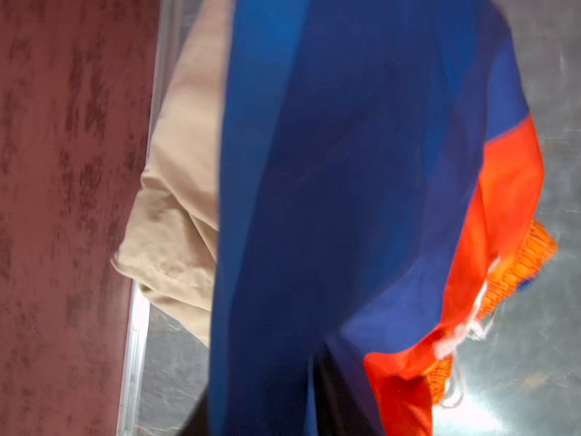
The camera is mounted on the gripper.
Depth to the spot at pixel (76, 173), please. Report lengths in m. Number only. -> 0.243
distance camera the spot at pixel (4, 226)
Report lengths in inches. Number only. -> 7.5
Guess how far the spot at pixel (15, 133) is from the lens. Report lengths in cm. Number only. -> 18.8
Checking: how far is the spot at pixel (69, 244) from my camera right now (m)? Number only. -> 0.248
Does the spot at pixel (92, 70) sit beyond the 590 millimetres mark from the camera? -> no
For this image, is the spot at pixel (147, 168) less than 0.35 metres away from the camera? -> yes
